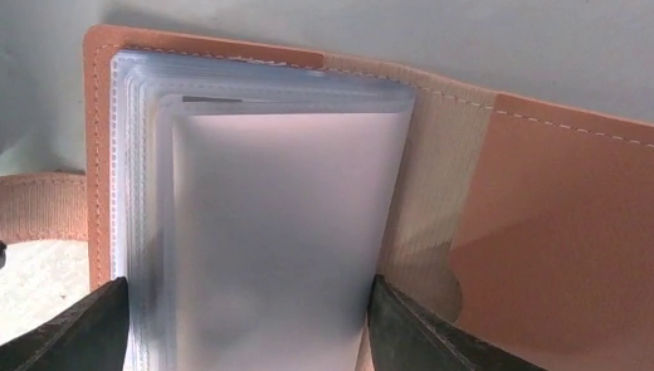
(1) Would you say the spot at pixel (365, 206) sits under 6 cm away from the camera? (Y/N)
Solution: N.
(2) Distance of the spot at pixel (299, 255) from the lens? Reply in plain English.
Solution: Along the camera's viewing axis, the spot at pixel (299, 255) is 12.4 cm out.
(3) What's the distance to the spot at pixel (89, 66) from the camera position? Reply in plain English.
Solution: The range from the camera to the spot at pixel (89, 66) is 13.5 cm.
(4) Where along the depth axis is the spot at pixel (364, 68), counting from the camera? Reply in plain English.
Solution: The camera sees the spot at pixel (364, 68) at a depth of 13.6 cm.
(5) the depth at the spot at pixel (287, 49)? Reply in plain English.
Solution: The spot at pixel (287, 49) is at a depth of 13.4 cm.
(6) What's the range from the camera to the spot at pixel (511, 190)? Reply in plain English.
Solution: The depth of the spot at pixel (511, 190) is 13.5 cm.
(7) I need the actual distance from the spot at pixel (190, 366) to the spot at pixel (299, 255), not the on-screen one. Reply in plain English.
Solution: The spot at pixel (190, 366) and the spot at pixel (299, 255) sit about 3.6 cm from each other.
